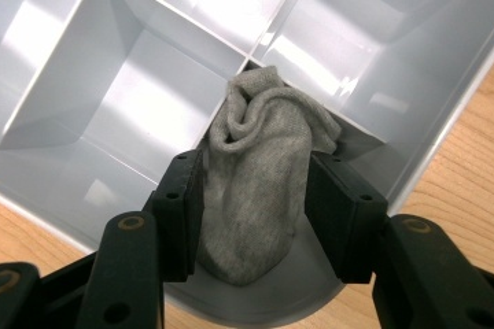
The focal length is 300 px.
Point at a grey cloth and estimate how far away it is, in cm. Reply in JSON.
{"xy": [273, 125], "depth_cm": 9.6}
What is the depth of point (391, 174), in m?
0.096
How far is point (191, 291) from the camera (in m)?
0.091
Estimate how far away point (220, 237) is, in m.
0.105
